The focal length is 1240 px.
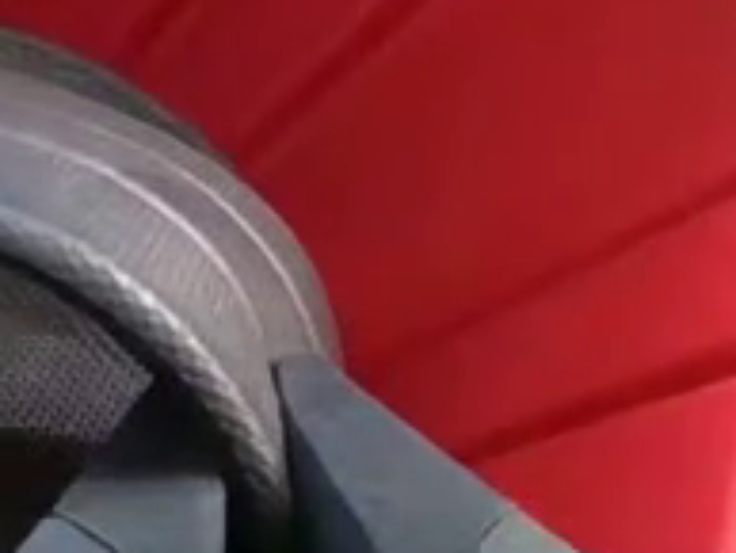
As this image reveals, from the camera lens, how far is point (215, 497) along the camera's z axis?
7.8 centimetres

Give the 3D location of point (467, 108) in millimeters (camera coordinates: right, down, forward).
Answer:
(16, -29, 221)

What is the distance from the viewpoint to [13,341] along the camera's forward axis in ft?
0.46

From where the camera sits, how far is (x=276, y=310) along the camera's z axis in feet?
0.36

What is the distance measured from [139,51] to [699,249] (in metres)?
0.12

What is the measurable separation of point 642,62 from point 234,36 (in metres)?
0.08

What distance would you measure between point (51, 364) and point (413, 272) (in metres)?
0.11

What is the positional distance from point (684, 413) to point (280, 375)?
0.230ft

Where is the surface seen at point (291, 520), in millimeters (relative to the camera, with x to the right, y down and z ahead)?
(-6, 17, 88)

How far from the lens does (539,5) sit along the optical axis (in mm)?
203

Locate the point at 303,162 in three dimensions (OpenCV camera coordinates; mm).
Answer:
(-14, -23, 252)

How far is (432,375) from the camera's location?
0.728ft

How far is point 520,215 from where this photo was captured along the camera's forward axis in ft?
0.70

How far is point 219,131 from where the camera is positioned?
0.26m

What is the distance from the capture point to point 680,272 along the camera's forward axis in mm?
176

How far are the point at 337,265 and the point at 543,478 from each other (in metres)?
0.09

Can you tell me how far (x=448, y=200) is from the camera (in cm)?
22.9
